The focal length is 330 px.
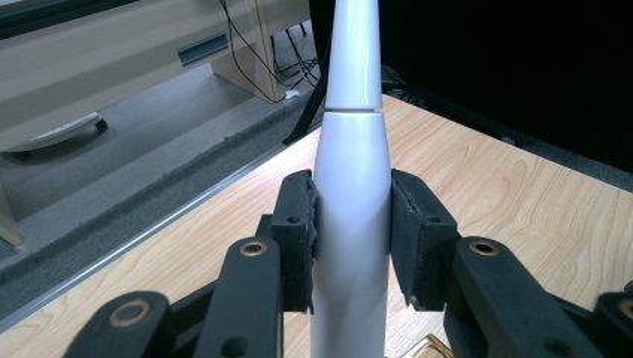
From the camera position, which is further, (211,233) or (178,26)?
(178,26)

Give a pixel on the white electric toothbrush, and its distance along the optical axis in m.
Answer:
[351,224], 0.092 m

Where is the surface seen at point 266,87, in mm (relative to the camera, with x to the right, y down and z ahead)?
(-249, -454, 1597)

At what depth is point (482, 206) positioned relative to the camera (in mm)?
348

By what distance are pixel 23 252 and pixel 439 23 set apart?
1.613m

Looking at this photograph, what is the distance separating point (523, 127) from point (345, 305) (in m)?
1.243

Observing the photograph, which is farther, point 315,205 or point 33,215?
point 33,215

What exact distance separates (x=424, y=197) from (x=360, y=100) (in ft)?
0.105

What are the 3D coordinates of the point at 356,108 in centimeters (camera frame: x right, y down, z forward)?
(1.1, -2.0, 9.1)

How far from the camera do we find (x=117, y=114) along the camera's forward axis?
66.37 inches

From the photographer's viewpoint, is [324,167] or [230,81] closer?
[324,167]

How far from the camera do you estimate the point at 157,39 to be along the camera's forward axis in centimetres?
113.9

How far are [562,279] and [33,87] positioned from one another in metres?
1.326

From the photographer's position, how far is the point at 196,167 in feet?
4.430

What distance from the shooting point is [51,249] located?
1108mm

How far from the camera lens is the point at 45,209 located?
4.080 feet

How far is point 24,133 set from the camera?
39.85 inches

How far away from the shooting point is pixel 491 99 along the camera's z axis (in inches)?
43.79
